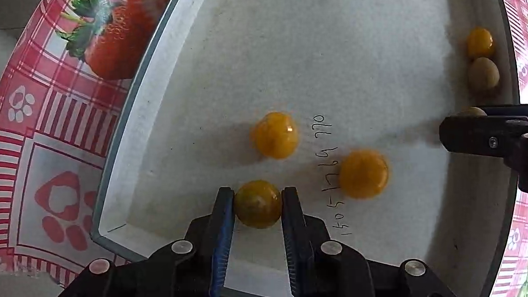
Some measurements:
Query: How wide is the yellow tomato at (274, 135), so I know how far to open the claw? Tell me briefly.
Result: It measures about 2.1 cm.
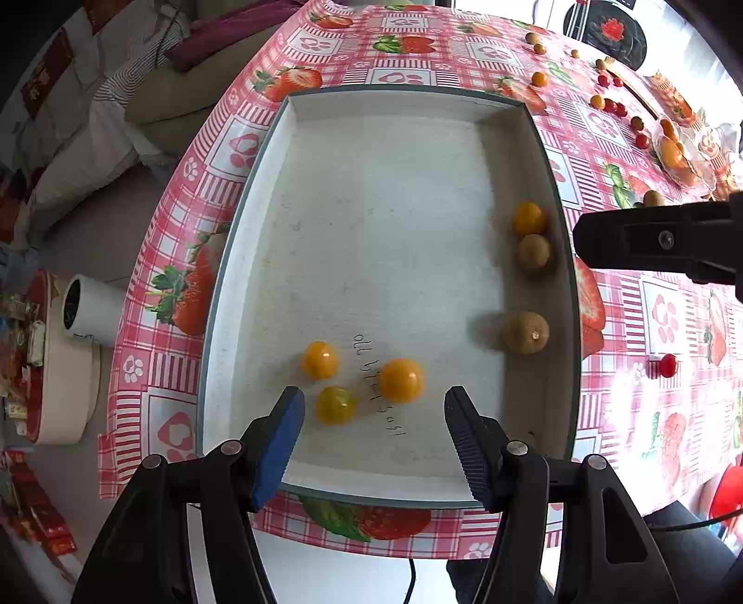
Query: How wide is the small yellow cherry tomato at (321, 357), so I know how far to open the claw? Tell me briefly.
Result: It measures about 2.0 cm.
